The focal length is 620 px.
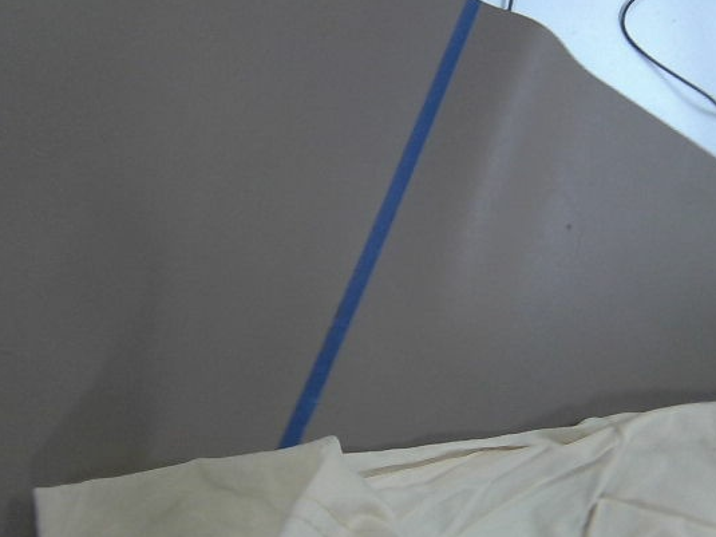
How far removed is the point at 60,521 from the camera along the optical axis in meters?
0.271

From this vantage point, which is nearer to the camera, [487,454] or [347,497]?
[347,497]

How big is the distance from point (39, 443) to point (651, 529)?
1.179 ft

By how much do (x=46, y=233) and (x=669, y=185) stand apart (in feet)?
1.349

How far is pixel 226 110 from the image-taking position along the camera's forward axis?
347 mm

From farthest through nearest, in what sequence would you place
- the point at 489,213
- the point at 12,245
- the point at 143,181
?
the point at 489,213 → the point at 143,181 → the point at 12,245

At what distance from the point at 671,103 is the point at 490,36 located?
29.8cm

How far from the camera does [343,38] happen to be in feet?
1.255

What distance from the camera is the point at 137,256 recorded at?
0.316 metres

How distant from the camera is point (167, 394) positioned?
0.308 m

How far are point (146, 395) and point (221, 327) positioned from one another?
0.049 m

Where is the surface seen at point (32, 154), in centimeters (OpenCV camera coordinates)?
(-16.0, -5.6, 30.8)

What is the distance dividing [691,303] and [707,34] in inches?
14.80

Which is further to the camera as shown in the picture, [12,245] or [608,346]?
[608,346]

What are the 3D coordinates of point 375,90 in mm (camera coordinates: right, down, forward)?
(11, -109, 384)

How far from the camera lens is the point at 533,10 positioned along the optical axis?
576mm

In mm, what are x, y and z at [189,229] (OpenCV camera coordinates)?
(-88, -20, 328)

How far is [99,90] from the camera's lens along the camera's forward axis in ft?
1.067

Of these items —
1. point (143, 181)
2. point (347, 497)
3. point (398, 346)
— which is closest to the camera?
point (347, 497)

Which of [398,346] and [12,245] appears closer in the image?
[12,245]

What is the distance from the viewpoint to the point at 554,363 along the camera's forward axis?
39.1cm

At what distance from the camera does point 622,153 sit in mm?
445

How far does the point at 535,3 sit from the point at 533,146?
236 millimetres
